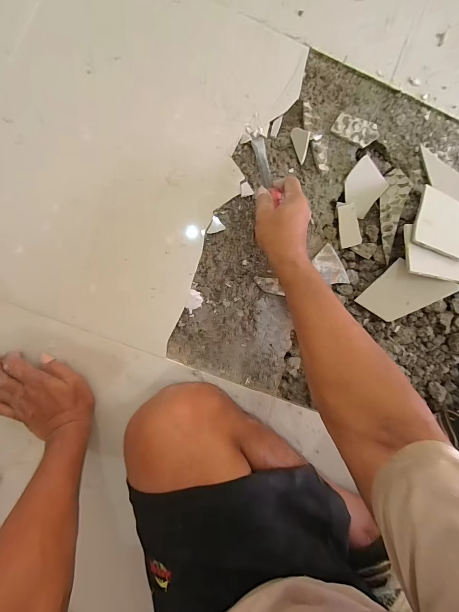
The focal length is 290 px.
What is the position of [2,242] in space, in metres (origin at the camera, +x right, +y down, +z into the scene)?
(-0.345, -0.096, 0.442)

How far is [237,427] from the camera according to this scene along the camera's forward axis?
1.243 feet

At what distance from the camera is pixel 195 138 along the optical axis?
0.492 m

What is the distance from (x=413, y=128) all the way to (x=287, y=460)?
61.5cm

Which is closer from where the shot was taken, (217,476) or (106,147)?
(217,476)

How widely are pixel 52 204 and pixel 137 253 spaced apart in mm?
153

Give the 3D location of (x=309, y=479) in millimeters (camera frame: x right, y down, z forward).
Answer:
(108, 233, 391)

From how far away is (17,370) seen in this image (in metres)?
0.422

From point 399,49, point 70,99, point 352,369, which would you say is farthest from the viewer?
point 399,49

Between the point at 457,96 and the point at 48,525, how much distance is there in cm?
89.9

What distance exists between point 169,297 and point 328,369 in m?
0.275

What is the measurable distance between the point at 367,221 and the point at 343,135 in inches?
6.31

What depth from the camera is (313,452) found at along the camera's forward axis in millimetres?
497

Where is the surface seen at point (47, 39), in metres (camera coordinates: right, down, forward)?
(-0.296, -0.433, 0.472)

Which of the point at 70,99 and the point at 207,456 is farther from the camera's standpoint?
the point at 70,99

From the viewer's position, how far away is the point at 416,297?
0.506 m

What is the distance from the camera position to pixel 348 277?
0.532m

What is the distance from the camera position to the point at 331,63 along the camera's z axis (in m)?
0.520

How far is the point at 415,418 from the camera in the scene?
0.276 metres

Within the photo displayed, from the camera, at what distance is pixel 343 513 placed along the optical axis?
41.2cm

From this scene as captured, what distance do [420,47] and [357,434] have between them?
682mm

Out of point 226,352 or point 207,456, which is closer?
point 207,456

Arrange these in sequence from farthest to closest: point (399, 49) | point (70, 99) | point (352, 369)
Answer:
point (399, 49), point (70, 99), point (352, 369)
